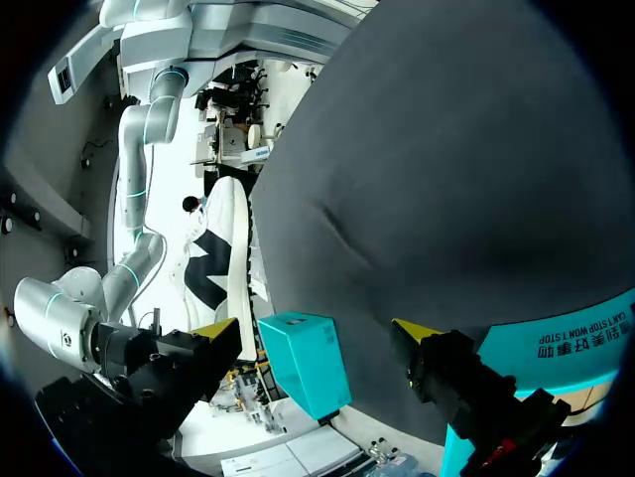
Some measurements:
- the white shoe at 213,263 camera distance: 23.2 cm
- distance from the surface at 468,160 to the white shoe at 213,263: 35.7 cm
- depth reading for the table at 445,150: 23.7 cm
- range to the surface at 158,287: 244.6 cm
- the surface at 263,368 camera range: 260.0 cm
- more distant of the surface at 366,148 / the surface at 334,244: The surface at 334,244
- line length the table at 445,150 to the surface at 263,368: 320.4 cm
